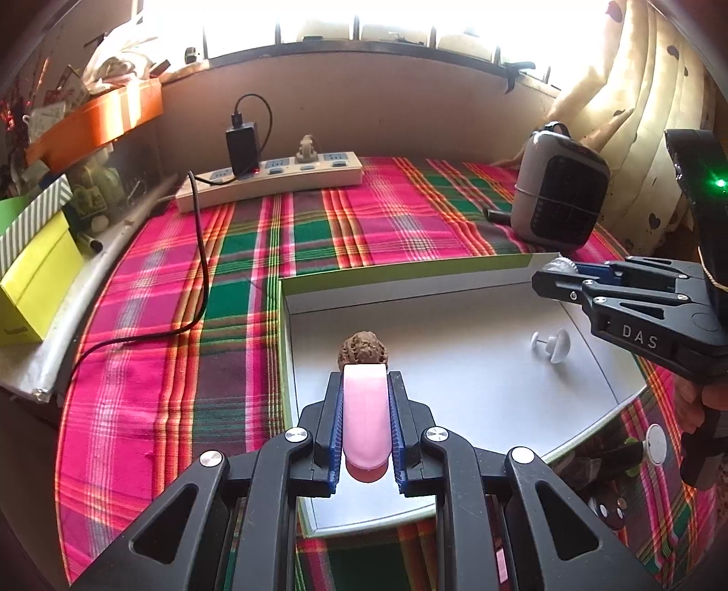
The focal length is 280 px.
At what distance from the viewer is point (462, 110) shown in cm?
41.6

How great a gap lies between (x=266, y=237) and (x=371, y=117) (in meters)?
0.341

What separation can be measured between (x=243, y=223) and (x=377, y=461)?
0.918ft

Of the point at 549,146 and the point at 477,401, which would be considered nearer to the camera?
the point at 477,401

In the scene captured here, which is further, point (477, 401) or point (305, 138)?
point (305, 138)

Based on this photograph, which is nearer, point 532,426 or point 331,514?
point 331,514

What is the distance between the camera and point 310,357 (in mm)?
173

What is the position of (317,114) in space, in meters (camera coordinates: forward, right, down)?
(0.409, -0.083, -0.348)

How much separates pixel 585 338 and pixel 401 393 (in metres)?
0.196

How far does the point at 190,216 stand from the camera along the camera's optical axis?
29.7 cm

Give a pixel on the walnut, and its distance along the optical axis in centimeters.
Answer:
(362, 351), 14.8 centimeters

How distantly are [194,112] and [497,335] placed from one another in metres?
0.581

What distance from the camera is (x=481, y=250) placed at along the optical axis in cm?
26.0

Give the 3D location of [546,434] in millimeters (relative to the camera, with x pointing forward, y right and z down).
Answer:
(139, 117, 81)

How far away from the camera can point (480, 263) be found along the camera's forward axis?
0.651 ft

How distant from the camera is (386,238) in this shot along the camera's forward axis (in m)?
0.260

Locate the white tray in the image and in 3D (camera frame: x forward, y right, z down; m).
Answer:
(455, 391), at (0.161, 0.057, 0.051)

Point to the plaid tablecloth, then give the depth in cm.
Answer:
(182, 355), 16.9 cm

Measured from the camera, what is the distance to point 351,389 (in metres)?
0.107

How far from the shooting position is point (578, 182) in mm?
207
